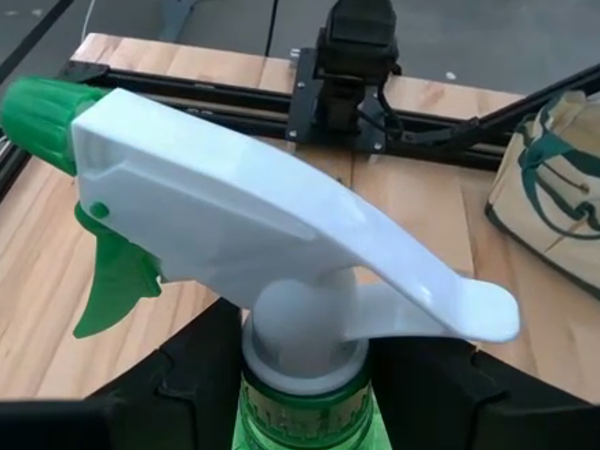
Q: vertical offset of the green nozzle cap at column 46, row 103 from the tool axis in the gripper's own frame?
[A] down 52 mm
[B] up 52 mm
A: B
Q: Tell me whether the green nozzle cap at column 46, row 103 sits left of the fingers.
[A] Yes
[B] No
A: A
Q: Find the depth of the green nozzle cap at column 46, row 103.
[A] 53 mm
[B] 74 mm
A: B
